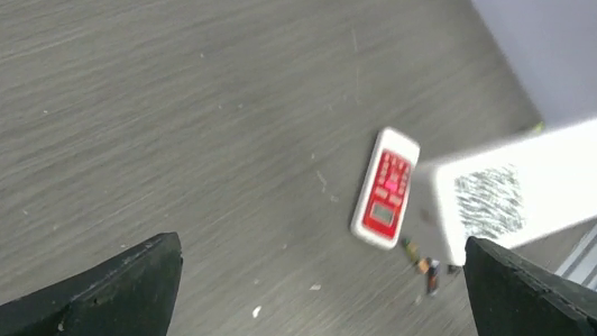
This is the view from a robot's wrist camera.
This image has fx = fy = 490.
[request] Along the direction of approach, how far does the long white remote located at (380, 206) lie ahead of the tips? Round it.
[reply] 24 cm.
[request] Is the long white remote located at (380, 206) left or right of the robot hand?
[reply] Right.
